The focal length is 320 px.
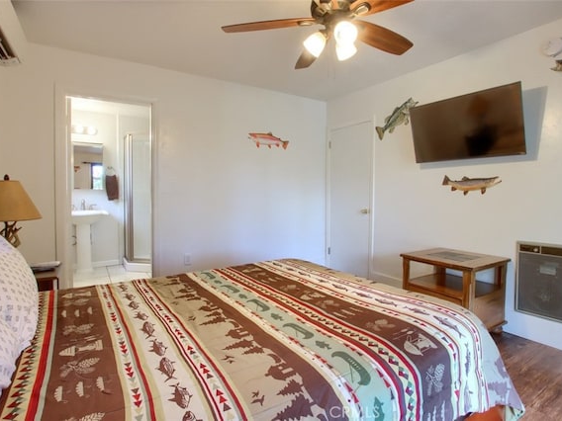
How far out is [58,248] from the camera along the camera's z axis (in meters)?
2.92

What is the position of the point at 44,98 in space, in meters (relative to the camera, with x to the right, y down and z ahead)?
(-2.05, -0.97, 2.82)

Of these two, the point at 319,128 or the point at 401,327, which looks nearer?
the point at 401,327

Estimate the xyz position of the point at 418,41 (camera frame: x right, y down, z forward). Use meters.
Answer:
(1.14, -1.41, 2.64)

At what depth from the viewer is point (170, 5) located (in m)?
2.18

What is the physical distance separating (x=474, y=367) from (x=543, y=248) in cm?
176

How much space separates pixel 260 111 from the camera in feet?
12.8

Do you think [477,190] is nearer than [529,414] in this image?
No

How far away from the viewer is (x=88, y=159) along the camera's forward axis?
4.80 meters

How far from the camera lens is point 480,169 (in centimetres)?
281

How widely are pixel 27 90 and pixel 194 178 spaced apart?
1569 millimetres

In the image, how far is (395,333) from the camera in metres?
1.16

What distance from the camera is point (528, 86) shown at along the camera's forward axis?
2.49 metres

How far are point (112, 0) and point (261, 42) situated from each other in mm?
1101

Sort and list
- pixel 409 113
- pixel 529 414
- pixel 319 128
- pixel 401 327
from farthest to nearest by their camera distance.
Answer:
1. pixel 319 128
2. pixel 409 113
3. pixel 529 414
4. pixel 401 327

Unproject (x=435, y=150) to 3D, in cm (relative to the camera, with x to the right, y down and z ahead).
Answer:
(148, -57, 303)

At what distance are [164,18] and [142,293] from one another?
194 centimetres

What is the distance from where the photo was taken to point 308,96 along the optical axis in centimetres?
418

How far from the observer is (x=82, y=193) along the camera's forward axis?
4805 mm

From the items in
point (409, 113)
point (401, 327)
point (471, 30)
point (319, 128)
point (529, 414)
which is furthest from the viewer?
point (319, 128)

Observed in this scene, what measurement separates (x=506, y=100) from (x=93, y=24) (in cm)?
320

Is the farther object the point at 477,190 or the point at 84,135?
the point at 84,135

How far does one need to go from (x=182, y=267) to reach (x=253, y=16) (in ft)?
8.11
